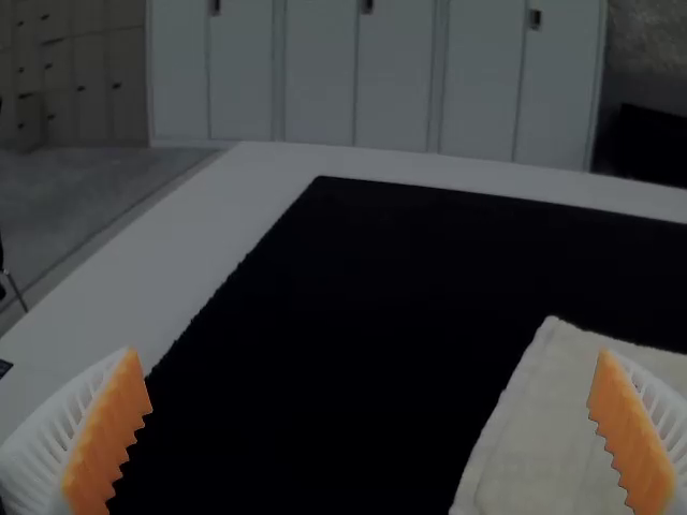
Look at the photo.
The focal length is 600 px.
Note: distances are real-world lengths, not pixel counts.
- the spot at column 586, row 382 / the spot at column 130, row 81 distance: 3.9 m
- the spot at column 325, row 57 distance to camera: 3.3 m
- Distance (the spot at column 284, row 87, the spot at column 325, row 57): 0.3 m
- camera proximity the spot at column 586, row 382 vs the spot at column 130, row 81: the spot at column 586, row 382
- est. distance the spot at column 245, row 172 to the spot at column 263, row 41: 2.7 m
- nearer of the spot at column 245, row 172 and the spot at column 263, row 41: the spot at column 245, row 172
- depth to the spot at column 203, row 84: 3.5 m
- the spot at column 284, row 87 depth value: 3.4 m
